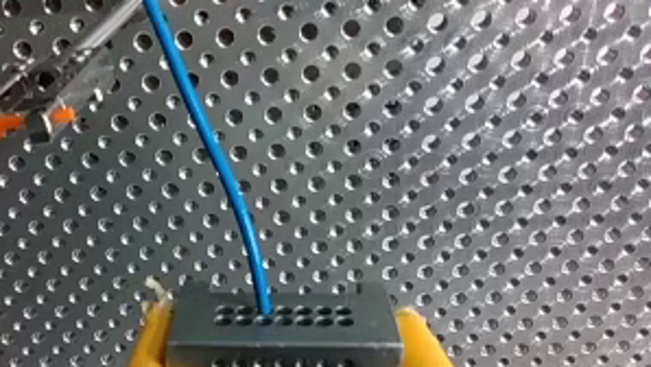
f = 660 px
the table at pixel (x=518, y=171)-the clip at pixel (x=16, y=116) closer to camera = The clip.
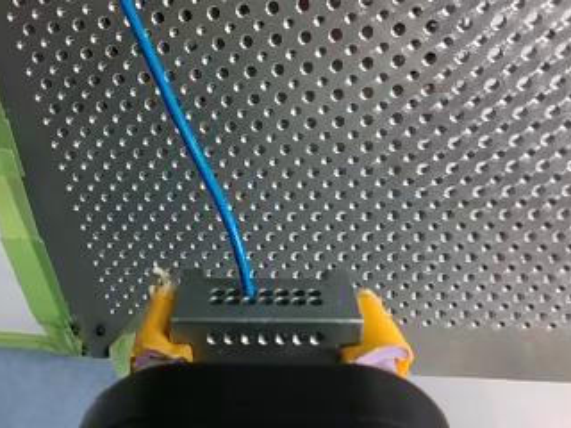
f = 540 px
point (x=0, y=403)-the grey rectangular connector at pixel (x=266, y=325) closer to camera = The grey rectangular connector at pixel (x=266, y=325).
